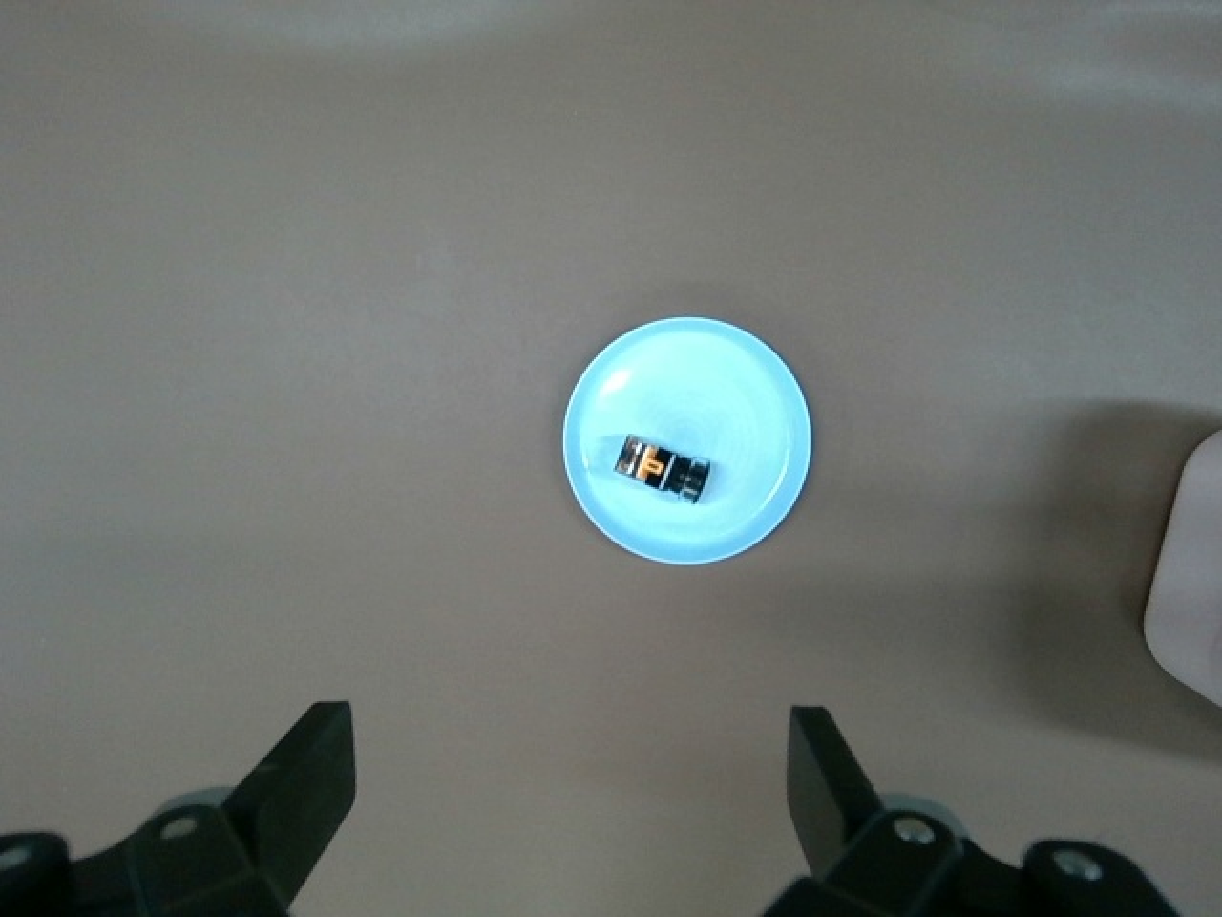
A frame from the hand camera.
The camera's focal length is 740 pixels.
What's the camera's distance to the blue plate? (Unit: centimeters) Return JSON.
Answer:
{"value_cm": 57.1}
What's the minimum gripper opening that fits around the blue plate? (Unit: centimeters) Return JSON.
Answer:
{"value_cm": 18.8}
